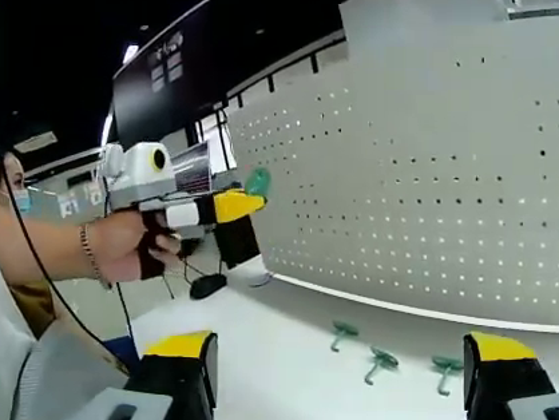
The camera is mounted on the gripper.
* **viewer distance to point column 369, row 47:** 2463 millimetres
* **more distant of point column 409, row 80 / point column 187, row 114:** point column 187, row 114
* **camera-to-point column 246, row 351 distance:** 404 millimetres
